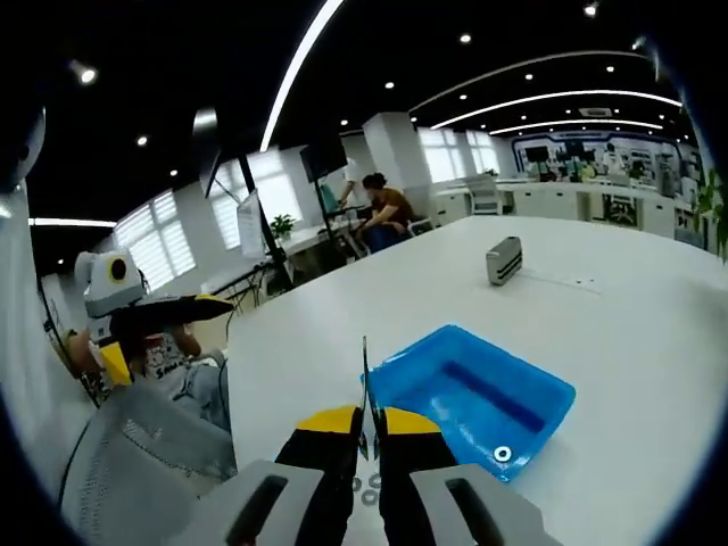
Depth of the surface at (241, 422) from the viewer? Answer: About 25.5cm.
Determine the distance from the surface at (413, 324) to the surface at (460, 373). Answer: About 14.0cm.
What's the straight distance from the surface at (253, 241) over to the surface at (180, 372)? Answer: About 59.1cm.
